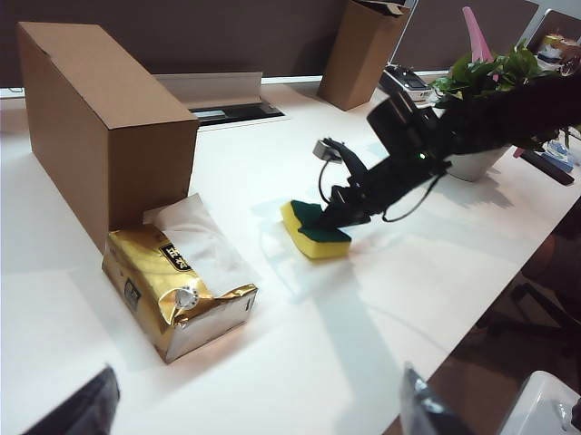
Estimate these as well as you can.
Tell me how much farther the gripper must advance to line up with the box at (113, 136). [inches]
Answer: 11.3 inches forward.
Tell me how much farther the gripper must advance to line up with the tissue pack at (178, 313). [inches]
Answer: 8.6 inches forward.
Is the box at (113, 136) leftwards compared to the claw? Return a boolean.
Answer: True
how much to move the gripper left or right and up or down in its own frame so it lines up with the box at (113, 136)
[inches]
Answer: It's 6.1 inches left and 1.3 inches down.
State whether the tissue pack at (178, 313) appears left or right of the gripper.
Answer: That's left.
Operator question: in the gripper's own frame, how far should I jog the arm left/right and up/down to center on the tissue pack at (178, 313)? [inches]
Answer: You'd move 4.0 inches left and 6.9 inches down.
